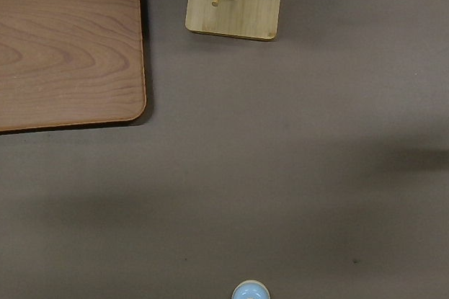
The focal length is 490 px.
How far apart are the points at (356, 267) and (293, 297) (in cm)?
11.9
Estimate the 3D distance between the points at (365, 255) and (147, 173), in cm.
39.9
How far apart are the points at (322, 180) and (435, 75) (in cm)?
27.7
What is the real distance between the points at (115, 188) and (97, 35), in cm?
26.9
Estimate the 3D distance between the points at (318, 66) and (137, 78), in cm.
31.7
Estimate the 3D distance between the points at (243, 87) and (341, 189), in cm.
24.8
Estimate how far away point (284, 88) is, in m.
0.861
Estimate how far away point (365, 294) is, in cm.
83.6
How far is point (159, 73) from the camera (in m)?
0.864
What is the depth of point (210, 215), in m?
0.841
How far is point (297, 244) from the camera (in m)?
0.841
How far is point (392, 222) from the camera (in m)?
0.844
